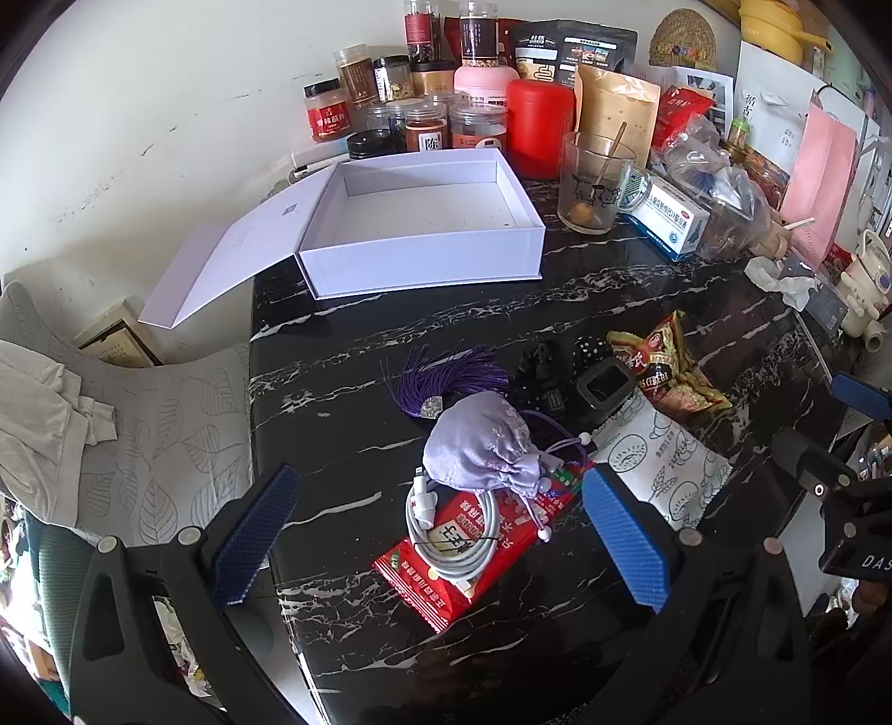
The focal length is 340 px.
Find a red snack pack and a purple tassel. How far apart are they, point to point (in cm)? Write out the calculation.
Red snack pack: at (435, 598), depth ≈ 16.3 cm
Purple tassel: at (425, 378), depth ≈ 26.3 cm
Difference across the image ≈ 12.3 cm
Depth difference = 26.3 - 16.3 = 10.0 cm
Total distance = √(difference across the image² + depth difference²) = √(12.3² + 10.0²) = 15.9 cm
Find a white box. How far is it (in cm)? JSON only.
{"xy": [435, 217], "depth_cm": 39.4}
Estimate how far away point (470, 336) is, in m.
0.287
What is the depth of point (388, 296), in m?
0.322
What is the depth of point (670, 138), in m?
0.348
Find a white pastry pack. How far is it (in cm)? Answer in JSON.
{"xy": [670, 472], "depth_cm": 16.5}
